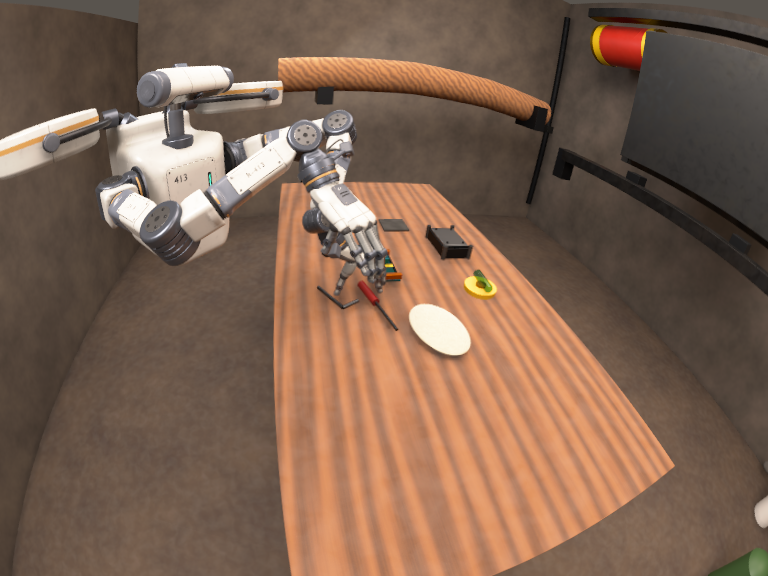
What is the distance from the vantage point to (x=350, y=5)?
217.6 centimetres

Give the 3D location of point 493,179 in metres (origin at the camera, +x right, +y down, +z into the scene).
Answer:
(1.213, -1.202, 3.509)

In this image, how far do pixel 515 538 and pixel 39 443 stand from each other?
2037 millimetres

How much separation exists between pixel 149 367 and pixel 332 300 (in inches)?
53.98

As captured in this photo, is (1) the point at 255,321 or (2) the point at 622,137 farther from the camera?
(2) the point at 622,137

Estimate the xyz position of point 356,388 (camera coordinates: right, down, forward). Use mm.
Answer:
(-55, 200, 656)

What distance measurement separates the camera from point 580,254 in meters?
3.076

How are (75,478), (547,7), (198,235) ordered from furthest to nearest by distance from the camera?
1. (547,7)
2. (75,478)
3. (198,235)

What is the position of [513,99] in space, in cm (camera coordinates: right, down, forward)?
(97.2, -141.5, 215.9)

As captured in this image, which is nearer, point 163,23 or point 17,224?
point 17,224

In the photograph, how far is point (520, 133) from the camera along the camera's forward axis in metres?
3.239

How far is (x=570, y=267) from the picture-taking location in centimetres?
295.3

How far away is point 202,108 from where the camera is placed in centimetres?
78.4

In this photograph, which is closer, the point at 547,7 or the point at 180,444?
the point at 180,444

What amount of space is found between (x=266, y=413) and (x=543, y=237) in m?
3.278

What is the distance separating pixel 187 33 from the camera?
76.75 inches

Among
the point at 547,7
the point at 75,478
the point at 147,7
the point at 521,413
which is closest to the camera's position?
the point at 521,413

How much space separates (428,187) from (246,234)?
1797mm

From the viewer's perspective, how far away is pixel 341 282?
84.4cm

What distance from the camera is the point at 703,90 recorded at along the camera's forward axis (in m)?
1.003

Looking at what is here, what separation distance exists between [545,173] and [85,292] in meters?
4.428

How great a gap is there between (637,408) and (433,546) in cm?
190.6

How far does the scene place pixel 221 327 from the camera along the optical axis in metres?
1.852
